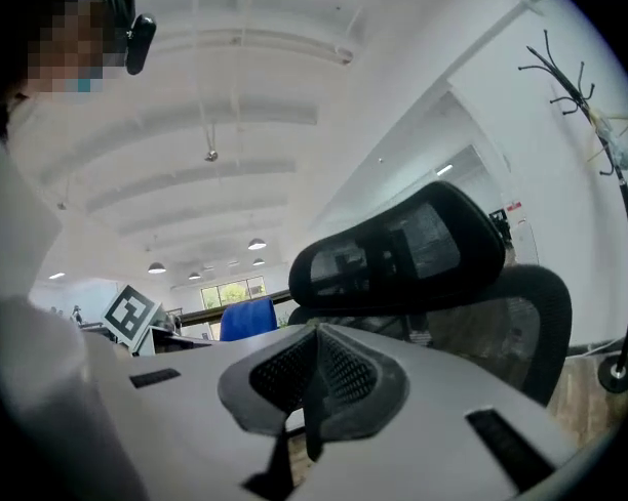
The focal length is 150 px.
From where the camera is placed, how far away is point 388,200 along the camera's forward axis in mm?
3673

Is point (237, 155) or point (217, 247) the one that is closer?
point (237, 155)

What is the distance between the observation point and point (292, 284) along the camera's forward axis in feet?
1.113

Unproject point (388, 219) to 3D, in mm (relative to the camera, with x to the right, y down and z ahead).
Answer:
(130, -54, 254)

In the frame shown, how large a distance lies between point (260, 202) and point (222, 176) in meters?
1.554

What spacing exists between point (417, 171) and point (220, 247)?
22.774ft

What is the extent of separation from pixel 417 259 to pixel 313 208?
322.2 cm

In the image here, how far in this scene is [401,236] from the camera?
22.3 cm

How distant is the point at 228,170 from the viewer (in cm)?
301.7

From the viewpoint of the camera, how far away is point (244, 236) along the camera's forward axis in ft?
19.286

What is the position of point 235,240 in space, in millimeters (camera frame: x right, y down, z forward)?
(-3138, -409, 5855)

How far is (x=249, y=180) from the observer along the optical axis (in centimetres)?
357.9

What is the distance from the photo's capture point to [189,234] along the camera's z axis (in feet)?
14.764

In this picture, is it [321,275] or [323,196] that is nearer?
[321,275]

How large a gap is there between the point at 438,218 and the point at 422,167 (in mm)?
3629

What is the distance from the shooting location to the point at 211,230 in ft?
15.866

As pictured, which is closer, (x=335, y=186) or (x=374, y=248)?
(x=374, y=248)

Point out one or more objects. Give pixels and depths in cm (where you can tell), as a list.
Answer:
- coat stand [627, 224]
- cloth [246, 319]: 19.4 cm
